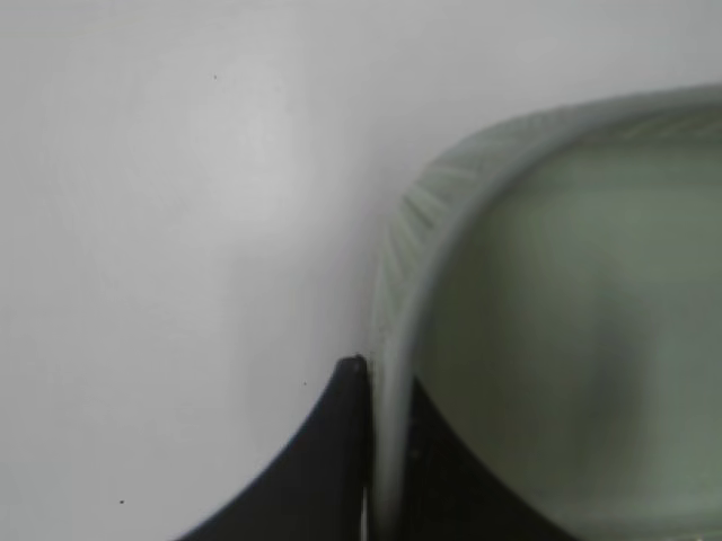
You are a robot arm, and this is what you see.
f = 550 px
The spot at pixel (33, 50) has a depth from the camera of 21.7 cm.
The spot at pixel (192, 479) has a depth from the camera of 24.5 cm.
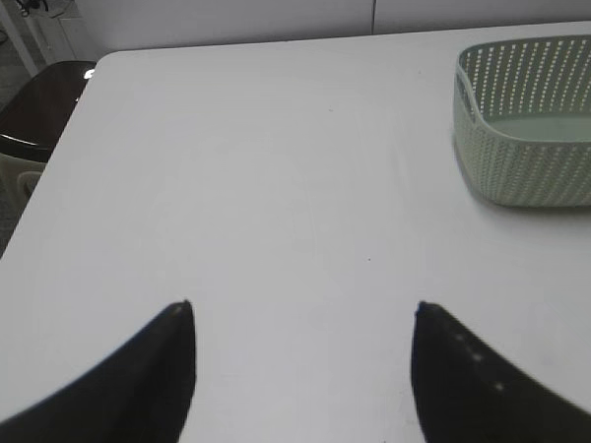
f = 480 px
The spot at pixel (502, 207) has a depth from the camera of 46.6 cm.
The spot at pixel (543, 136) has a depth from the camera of 51.0 cm.
